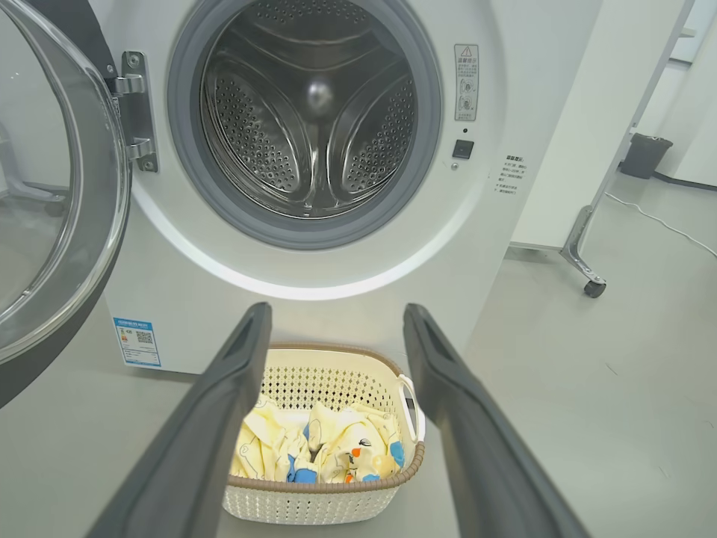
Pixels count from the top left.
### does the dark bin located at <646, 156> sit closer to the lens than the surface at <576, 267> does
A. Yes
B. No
B.

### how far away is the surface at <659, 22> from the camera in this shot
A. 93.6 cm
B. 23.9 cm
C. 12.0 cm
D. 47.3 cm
A.

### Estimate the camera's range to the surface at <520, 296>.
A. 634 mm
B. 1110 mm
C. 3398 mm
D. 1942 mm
B.

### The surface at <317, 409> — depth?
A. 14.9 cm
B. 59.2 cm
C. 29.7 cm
B.

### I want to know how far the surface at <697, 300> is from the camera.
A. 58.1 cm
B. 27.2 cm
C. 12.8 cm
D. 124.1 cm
D.

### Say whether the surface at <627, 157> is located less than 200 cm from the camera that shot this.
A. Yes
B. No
B.

